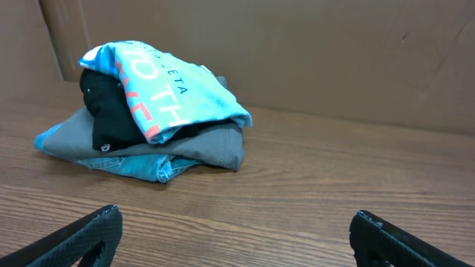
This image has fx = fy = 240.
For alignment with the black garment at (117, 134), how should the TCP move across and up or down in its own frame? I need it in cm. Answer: Left: 15.3 cm, down: 6.2 cm.
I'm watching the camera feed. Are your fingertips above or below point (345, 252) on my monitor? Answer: Above.
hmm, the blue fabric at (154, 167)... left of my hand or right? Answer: Left.
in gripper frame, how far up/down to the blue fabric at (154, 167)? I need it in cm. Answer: Down: 11.0 cm.
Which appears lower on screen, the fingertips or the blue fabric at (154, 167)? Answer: The fingertips.
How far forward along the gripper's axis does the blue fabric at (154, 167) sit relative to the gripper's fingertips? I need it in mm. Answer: ~197 mm.
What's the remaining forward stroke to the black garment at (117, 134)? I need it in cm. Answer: ~20.1 cm.
